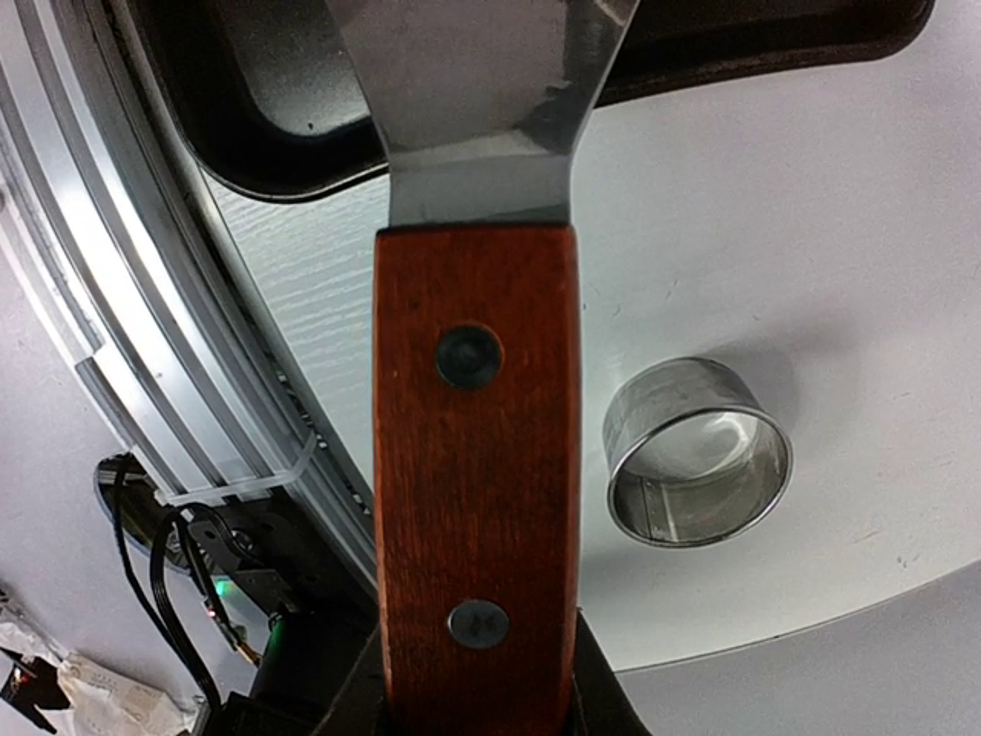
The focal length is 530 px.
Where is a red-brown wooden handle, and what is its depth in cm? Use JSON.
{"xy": [475, 466], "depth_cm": 5.7}
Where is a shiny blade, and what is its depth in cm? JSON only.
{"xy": [482, 88], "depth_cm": 5.9}
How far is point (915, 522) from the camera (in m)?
0.228
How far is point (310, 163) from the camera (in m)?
0.152
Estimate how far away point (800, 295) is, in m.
0.169
